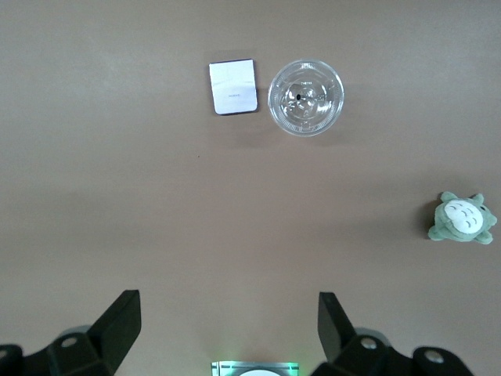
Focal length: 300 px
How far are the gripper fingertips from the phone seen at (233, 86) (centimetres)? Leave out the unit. 42.9
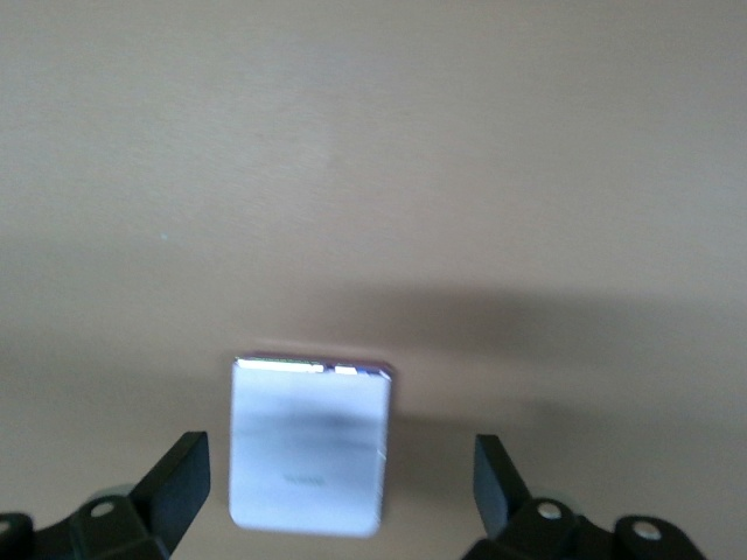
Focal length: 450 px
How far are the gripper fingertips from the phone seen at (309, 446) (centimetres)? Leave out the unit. 6.0
